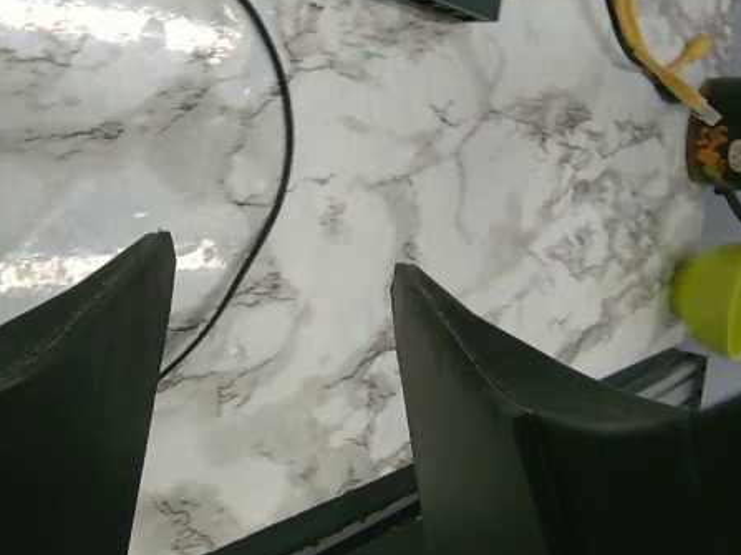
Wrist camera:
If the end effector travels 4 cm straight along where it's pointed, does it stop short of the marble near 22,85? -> yes
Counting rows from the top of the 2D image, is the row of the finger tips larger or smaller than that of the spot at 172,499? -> smaller
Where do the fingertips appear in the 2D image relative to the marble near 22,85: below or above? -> below
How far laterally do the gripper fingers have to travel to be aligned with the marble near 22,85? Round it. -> left by 8 cm
